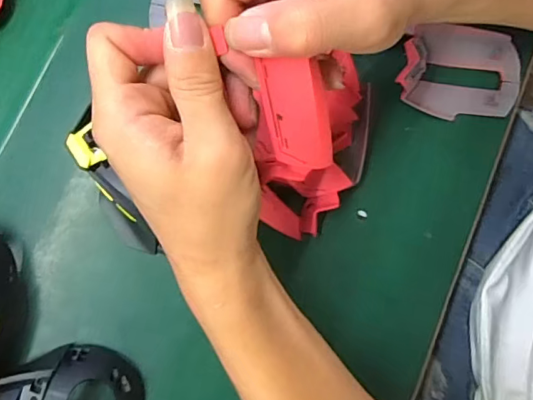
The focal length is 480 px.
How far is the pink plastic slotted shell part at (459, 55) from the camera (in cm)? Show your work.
Opposite edges: (396, 80), (521, 79)
True span ≈ 8.2 cm
Span in the image = √((521 - 396)² + (80 - 79)²) = 125 px
Depth = focal length × true span / span in the image = 480 × 8.2 / 125 = 31.5 cm
